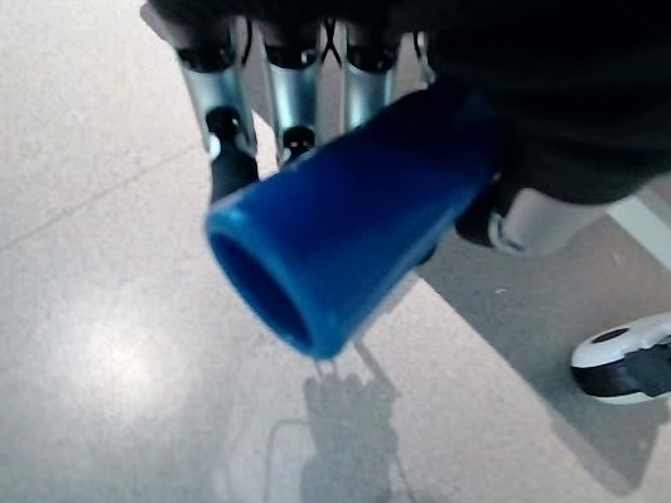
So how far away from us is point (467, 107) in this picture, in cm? The camera is 9.6 cm from point (467, 107).
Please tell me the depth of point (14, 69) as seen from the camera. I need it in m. Close to 0.466 m.
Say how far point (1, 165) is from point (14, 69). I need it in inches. Approximately 5.2 in.
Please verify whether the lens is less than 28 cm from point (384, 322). no
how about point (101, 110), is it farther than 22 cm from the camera yes
